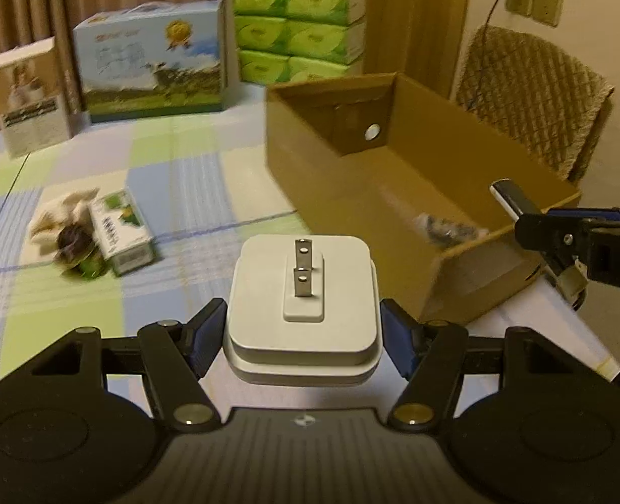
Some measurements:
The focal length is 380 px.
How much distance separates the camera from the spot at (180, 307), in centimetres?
Around 35.4 cm
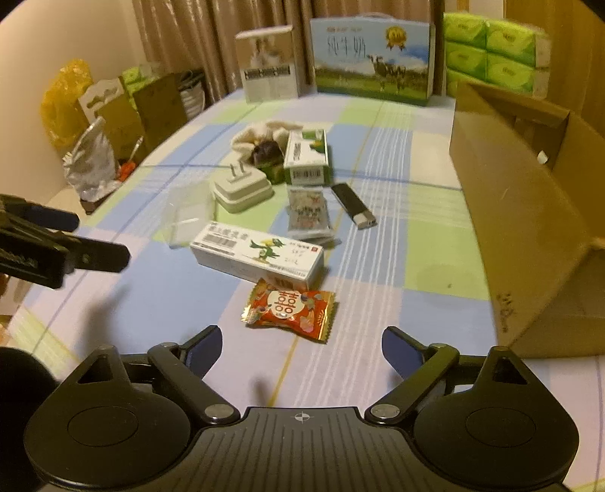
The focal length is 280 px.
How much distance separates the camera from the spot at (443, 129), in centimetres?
Around 44.4 cm
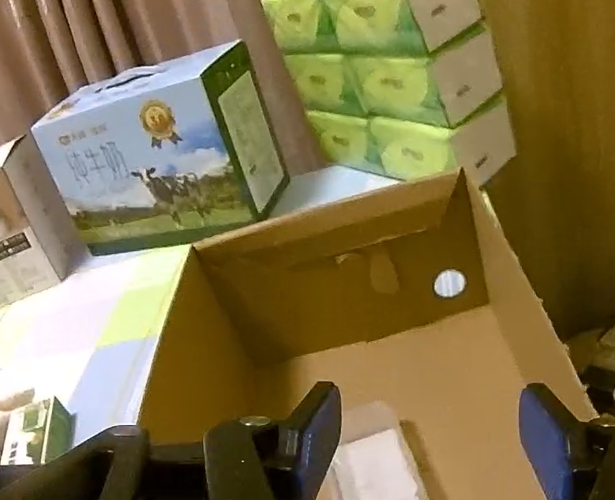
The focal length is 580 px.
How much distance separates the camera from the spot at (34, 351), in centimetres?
Around 64.6 cm
